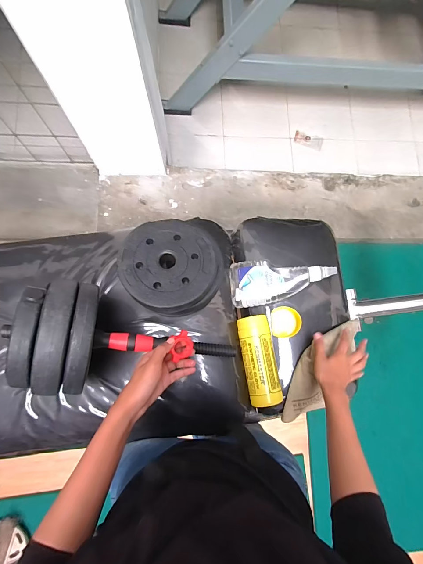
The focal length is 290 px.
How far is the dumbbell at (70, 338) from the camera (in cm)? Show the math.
Edge pixels: (31, 393), (231, 345)
Physical size ≈ 34.4 cm
Apparent size = √((231 − 31)² + (393 − 345)²) = 206 px
Distance = focal length × physical size ÷ apparent size = 290 × 34.4 ÷ 206 = 48.4 cm
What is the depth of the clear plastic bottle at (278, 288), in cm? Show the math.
Edge pixels: (230, 286), (338, 272)
Physical size ≈ 23.0 cm
Apparent size = √((338 − 230)² + (286 − 272)²) = 109 px
Distance = focal length × physical size ÷ apparent size = 290 × 23.0 ÷ 109 = 61.2 cm
